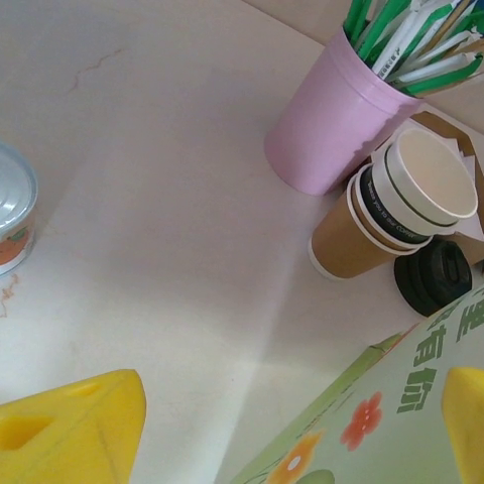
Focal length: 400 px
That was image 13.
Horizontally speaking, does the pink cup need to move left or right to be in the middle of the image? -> left
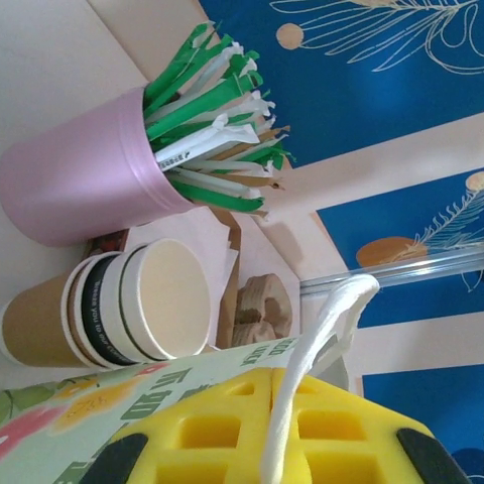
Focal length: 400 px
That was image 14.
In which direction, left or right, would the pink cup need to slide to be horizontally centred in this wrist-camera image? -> right
